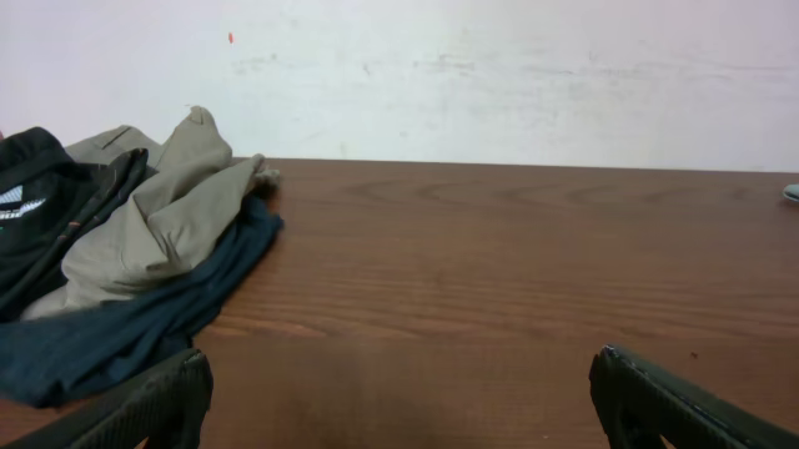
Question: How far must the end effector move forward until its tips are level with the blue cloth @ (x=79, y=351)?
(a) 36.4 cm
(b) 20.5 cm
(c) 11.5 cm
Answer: (c)

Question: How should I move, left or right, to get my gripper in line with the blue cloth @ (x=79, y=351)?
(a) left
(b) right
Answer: (a)

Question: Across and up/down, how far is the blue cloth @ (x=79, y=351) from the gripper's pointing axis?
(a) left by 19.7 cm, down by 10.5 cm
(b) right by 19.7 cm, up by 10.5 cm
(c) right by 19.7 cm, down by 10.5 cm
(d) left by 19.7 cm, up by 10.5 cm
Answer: (a)

